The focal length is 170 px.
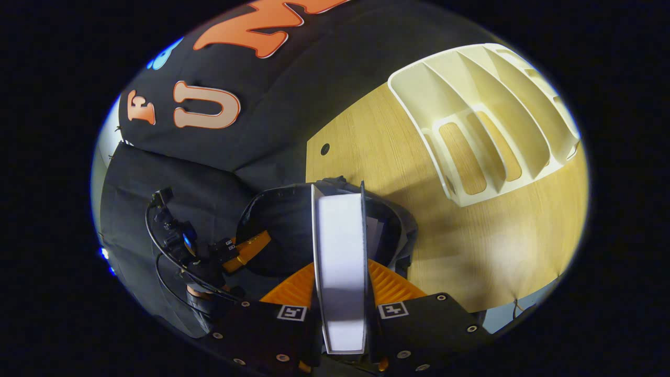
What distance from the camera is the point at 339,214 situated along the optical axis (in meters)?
0.11

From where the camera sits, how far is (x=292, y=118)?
0.62 m

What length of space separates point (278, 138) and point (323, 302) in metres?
0.81

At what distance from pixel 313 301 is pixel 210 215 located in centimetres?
93.9

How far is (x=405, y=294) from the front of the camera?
77mm

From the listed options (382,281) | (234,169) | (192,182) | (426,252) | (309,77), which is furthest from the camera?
(234,169)

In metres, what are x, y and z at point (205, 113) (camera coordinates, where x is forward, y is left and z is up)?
(0.427, 0.509, 0.351)

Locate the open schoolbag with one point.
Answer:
(277, 230)

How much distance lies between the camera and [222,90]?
1.173 ft

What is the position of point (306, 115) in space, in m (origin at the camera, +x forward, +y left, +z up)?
(0.619, 0.122, 0.363)

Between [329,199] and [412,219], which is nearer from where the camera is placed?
[329,199]

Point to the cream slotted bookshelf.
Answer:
(487, 125)

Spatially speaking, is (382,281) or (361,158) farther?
(361,158)

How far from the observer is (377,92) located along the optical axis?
494mm

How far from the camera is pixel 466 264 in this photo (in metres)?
0.23

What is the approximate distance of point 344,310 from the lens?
0.09m

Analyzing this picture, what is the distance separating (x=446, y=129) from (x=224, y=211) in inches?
40.94

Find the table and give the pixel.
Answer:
(497, 252)

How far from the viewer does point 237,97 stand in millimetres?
415

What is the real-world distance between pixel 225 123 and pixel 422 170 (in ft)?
2.42
